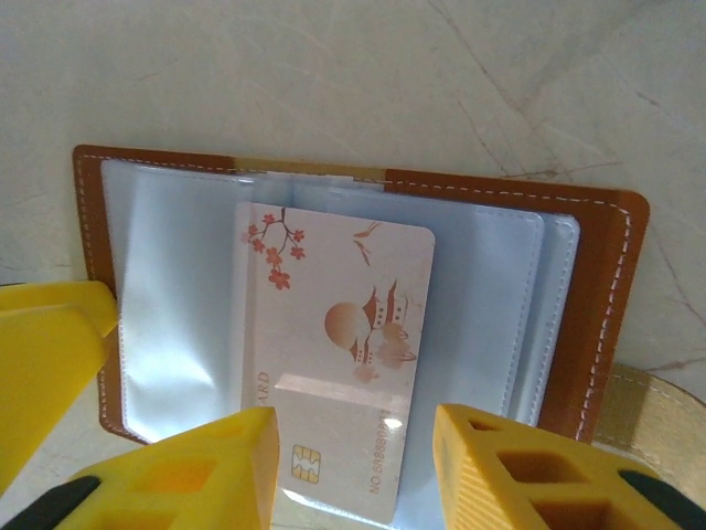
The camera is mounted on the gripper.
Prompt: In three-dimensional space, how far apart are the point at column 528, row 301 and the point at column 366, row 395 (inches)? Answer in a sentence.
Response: As the crow flies, the point at column 528, row 301 to the point at column 366, row 395 is 1.9 inches.

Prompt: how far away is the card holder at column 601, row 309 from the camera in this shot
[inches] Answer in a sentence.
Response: The estimated depth of the card holder at column 601, row 309 from the camera is 4.0 inches.

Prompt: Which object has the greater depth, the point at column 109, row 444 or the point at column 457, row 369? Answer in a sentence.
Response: Ranking the point at column 109, row 444 and the point at column 457, row 369 by depth, the farther comes out as the point at column 109, row 444.

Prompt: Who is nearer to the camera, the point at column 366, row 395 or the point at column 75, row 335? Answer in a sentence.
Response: From the camera's viewpoint, the closer of the point at column 366, row 395 and the point at column 75, row 335 is the point at column 75, row 335.

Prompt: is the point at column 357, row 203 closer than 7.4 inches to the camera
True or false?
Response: True

